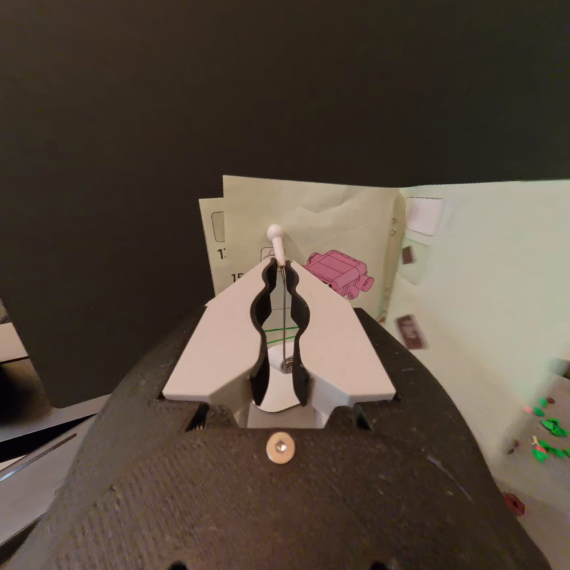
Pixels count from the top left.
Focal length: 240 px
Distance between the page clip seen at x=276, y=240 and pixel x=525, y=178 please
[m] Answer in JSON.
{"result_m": 0.234}
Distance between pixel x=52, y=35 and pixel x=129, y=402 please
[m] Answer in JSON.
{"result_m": 0.137}
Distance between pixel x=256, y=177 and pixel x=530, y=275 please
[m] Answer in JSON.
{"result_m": 0.125}
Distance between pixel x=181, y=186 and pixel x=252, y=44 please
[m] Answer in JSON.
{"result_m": 0.072}
